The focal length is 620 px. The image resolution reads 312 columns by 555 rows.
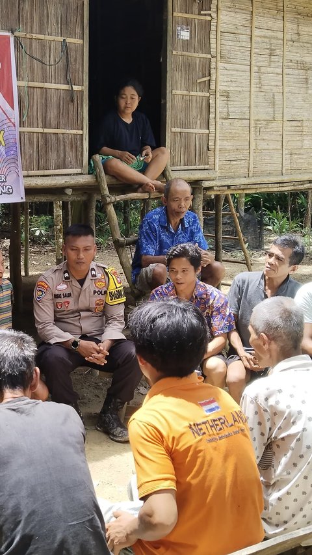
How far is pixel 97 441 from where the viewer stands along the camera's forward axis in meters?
4.53

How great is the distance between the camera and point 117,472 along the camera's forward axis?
13.5 ft

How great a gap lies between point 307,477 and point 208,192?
5.59m

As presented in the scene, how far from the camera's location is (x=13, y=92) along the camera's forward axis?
5480 millimetres

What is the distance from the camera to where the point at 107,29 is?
929cm

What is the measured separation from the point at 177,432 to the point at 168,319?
0.41 meters

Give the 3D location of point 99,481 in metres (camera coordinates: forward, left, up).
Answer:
(3.99, 0.37, -1.31)

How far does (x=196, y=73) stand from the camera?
6891mm

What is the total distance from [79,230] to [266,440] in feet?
8.41

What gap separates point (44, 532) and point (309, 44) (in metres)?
7.53

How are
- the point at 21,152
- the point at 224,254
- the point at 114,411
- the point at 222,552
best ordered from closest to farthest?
the point at 222,552
the point at 114,411
the point at 21,152
the point at 224,254

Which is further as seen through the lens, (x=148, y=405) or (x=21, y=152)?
(x=21, y=152)

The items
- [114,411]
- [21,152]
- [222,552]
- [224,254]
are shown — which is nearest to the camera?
[222,552]

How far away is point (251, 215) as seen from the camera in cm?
1488

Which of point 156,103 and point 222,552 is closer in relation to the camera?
point 222,552

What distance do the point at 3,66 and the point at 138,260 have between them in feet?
6.88

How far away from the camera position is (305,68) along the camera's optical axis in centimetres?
803

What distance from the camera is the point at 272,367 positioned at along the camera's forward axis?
2.77m

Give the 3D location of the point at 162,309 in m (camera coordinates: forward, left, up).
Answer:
(2.23, -0.02, -0.11)

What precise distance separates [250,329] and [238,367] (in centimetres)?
150

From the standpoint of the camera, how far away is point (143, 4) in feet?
28.6

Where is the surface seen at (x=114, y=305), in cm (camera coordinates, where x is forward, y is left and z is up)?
(477, 32, -21)
